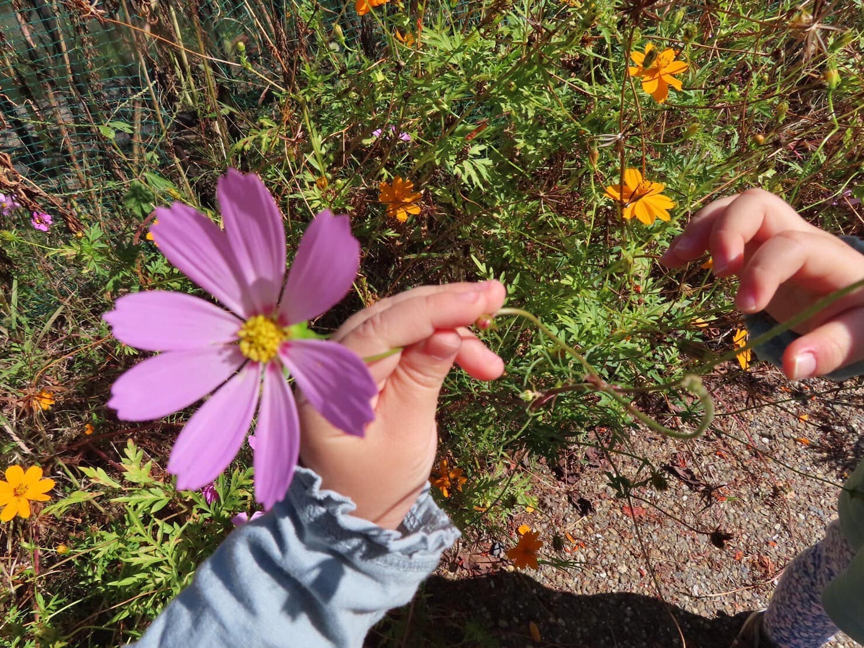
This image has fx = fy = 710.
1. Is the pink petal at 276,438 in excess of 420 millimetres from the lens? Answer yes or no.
no
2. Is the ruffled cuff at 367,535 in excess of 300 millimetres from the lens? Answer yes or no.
no
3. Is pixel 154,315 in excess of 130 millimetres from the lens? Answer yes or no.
yes
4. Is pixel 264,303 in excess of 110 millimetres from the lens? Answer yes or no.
yes
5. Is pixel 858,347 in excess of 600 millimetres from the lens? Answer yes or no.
no
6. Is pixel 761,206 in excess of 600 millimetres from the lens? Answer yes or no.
no
